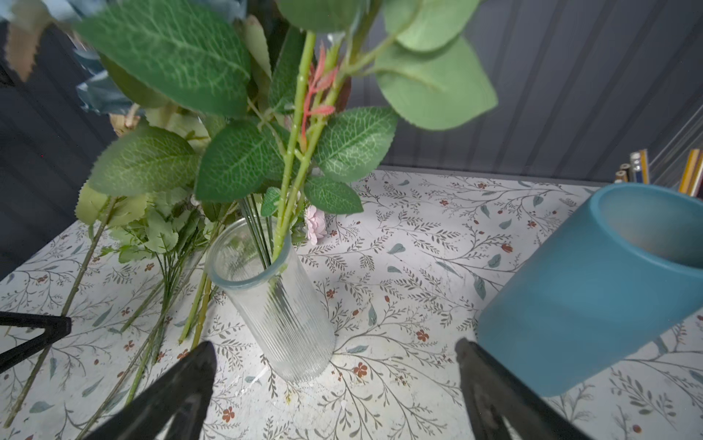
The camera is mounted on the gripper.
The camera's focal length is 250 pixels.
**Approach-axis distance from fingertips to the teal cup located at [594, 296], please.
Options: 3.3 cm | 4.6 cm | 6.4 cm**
6.4 cm

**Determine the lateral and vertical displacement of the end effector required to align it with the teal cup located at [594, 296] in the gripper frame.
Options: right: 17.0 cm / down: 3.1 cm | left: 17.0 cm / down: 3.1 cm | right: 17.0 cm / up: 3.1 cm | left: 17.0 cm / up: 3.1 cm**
right: 17.0 cm / down: 3.1 cm

